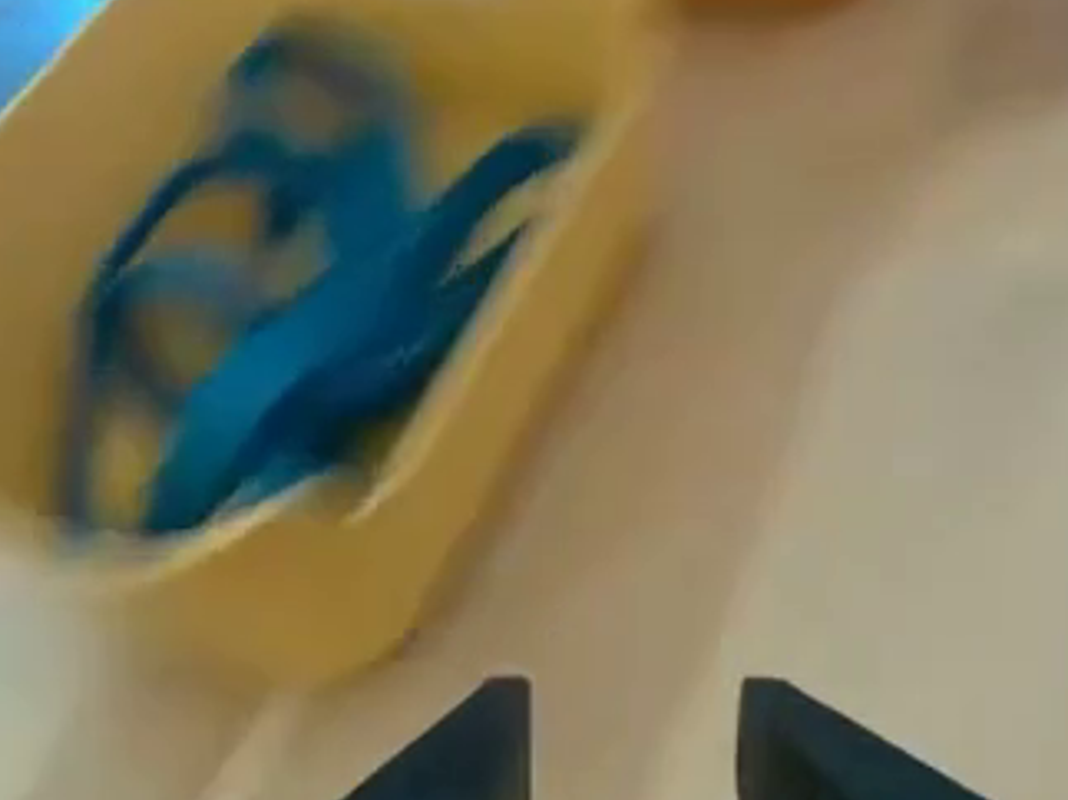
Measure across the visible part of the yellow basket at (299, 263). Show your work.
True size ≈ 15.2 cm
Edges: (17, 100), (544, 405)
Size in pixels = √((544 - 17)² + (405 - 100)²) = 609 px
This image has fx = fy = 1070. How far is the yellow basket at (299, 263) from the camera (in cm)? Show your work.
Distance from the camera = focal length × true size / size in pixels = 1070 × 15.2 / 609 = 26.7 cm
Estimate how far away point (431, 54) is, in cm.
30.8
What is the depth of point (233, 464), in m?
0.238
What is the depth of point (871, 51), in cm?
31.4
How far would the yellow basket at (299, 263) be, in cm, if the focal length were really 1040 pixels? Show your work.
Distance from the camera = focal length × true size / size in pixels = 1040 × 15.2 / 609 = 26.0 cm
